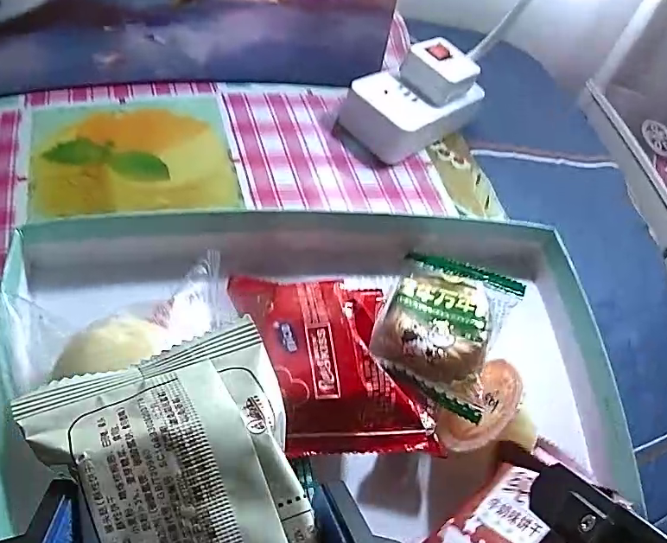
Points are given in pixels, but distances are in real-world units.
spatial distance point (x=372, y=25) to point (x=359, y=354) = 24.1 cm
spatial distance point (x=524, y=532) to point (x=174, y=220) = 19.3 cm
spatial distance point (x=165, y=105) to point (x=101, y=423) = 24.4 cm
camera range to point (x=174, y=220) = 22.3 cm
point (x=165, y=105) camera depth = 30.0 cm
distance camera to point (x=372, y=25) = 33.2 cm
